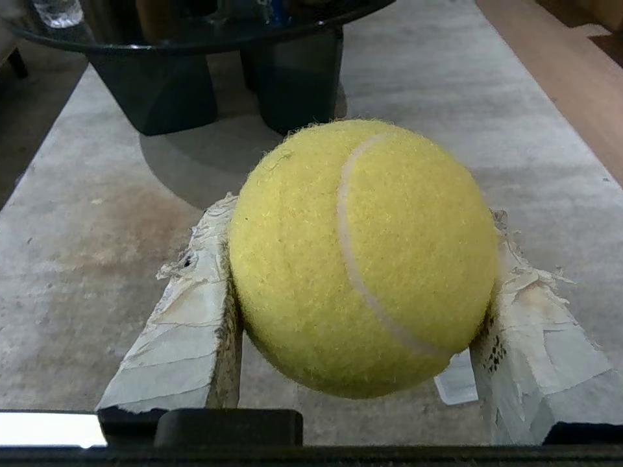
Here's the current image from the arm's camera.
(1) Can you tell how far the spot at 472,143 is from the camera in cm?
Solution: 112.8 cm
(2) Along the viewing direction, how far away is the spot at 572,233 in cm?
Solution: 91.2 cm
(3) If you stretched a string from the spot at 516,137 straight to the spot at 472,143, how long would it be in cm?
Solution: 12.7 cm
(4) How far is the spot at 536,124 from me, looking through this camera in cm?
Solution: 117.3 cm
